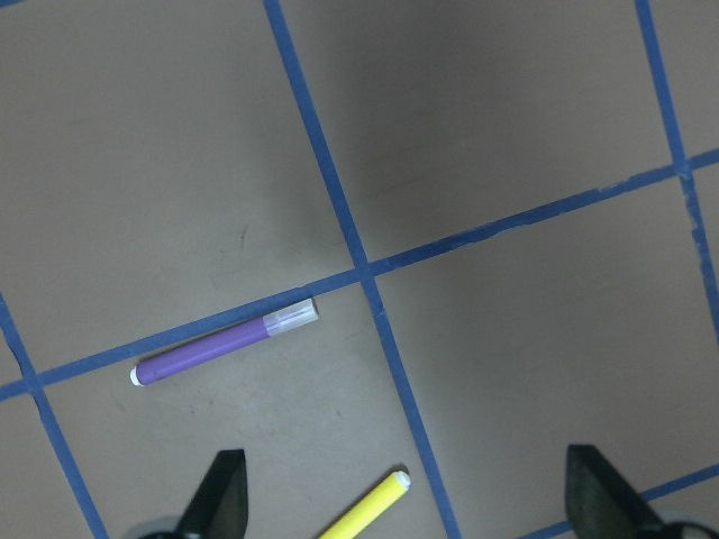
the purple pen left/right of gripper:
Left.
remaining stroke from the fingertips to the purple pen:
18.6 cm.
